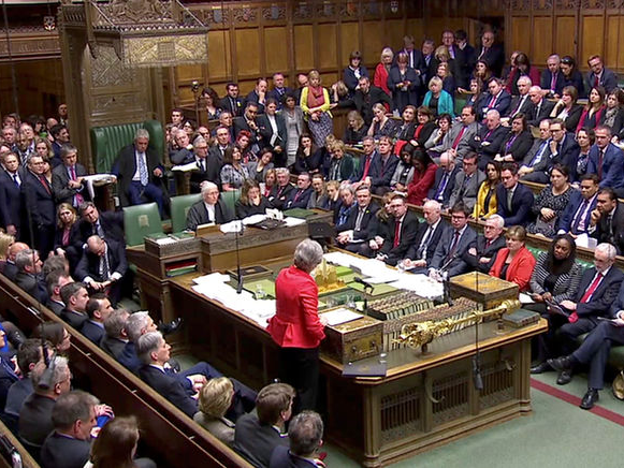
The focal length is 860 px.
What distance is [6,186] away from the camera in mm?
8213

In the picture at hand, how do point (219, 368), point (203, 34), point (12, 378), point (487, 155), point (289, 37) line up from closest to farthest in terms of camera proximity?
1. point (12, 378)
2. point (219, 368)
3. point (203, 34)
4. point (487, 155)
5. point (289, 37)

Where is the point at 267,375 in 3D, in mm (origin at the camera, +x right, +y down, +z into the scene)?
(-298, 955, 5805)

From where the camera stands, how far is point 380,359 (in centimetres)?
502

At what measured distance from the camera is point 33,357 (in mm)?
4173

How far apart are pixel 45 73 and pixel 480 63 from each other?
763cm

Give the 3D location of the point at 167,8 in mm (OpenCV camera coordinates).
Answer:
(-1460, -2277, 8649)

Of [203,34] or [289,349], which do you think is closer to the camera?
[289,349]

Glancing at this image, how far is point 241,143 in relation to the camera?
10.1 metres

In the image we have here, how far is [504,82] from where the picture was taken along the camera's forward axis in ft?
35.9

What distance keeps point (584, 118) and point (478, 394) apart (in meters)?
4.93

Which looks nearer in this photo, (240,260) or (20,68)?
(240,260)

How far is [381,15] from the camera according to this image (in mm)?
13952

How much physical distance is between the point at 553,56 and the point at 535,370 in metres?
5.82

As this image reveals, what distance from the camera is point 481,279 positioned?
5726 millimetres

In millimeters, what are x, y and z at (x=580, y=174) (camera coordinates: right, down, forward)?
(2521, -560, 8061)

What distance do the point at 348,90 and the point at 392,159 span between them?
11.9ft

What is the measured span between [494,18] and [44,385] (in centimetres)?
1130

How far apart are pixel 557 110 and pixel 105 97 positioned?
5194 millimetres

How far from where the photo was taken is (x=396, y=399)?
197 inches

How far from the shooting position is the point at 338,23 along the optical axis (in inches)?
541

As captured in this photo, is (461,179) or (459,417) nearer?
(459,417)

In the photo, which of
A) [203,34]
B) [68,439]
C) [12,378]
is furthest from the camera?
[203,34]
